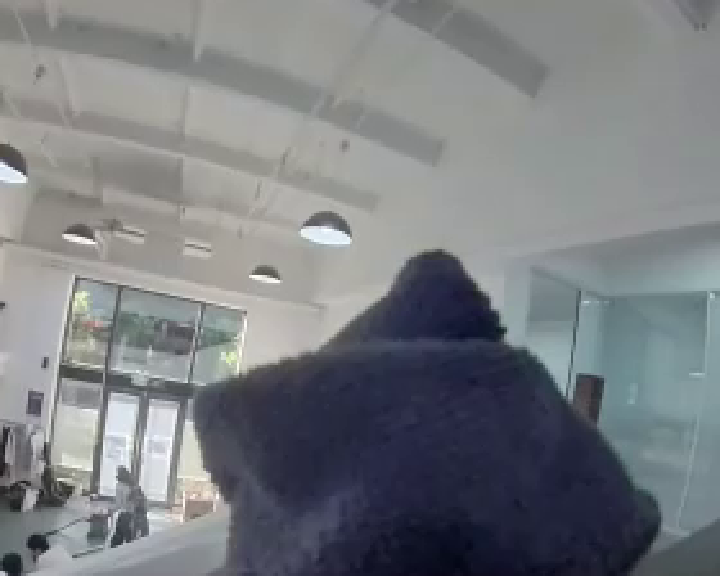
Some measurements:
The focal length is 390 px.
Tell me the distance from the camera to the spot at [492, 271]. Measure in feet. No need to be exact. Tell me briefly. Answer: Close to 9 feet.
Work out how far the spot at [685, 363] is from the spot at [672, 104]. Measure in feet. No need to be exact. Tell me briefly. Answer: About 7 feet, straight-line.
Guess how far the spot at [672, 104] is from the lens. Measure in feet. No need to be exact. Tell me briefly. Answer: Estimated at 5 feet.
